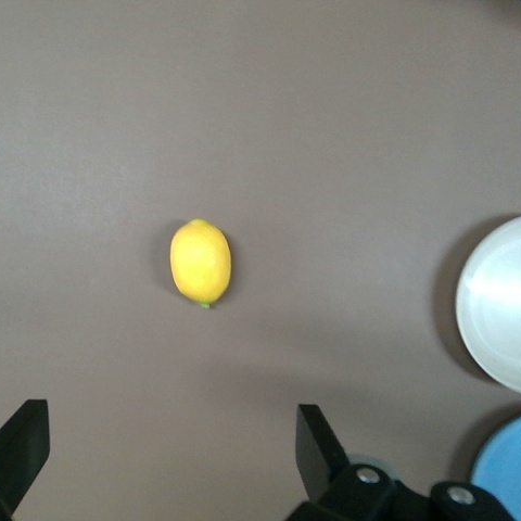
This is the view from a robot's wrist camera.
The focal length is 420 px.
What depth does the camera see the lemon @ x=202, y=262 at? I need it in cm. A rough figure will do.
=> 41 cm
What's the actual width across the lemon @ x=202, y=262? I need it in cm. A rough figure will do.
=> 6 cm
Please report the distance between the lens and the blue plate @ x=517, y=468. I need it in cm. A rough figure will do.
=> 47 cm
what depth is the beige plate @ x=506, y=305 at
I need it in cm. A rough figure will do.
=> 47 cm
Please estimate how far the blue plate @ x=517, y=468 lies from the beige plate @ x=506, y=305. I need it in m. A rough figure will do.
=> 0.19 m
